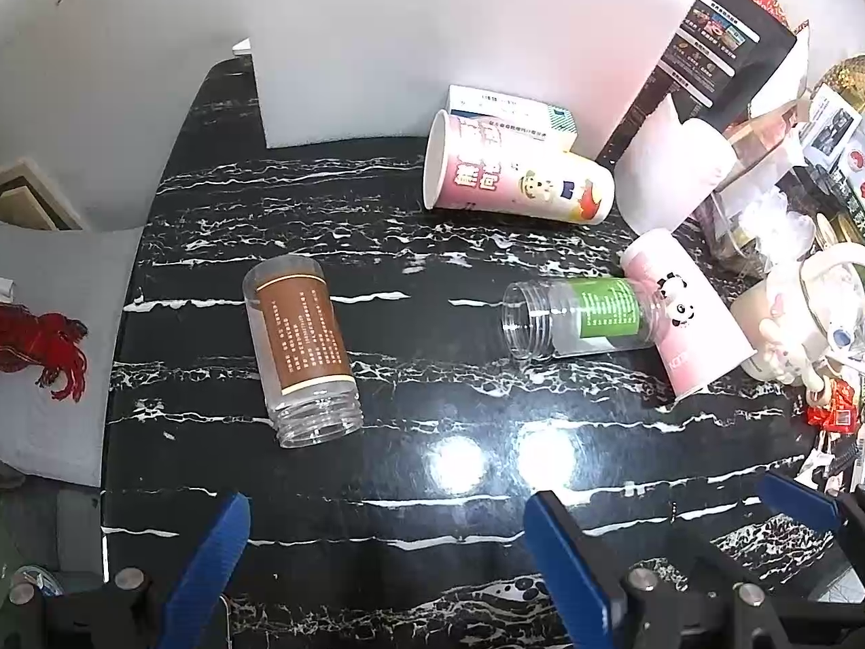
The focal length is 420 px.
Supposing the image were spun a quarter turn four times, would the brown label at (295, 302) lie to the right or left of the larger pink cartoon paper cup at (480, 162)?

left

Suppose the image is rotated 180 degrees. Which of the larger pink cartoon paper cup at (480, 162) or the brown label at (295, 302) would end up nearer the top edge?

the brown label

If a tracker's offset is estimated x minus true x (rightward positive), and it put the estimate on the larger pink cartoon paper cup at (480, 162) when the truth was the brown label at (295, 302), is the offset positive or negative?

positive

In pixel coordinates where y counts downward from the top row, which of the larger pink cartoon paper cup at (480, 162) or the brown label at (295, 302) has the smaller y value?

the larger pink cartoon paper cup

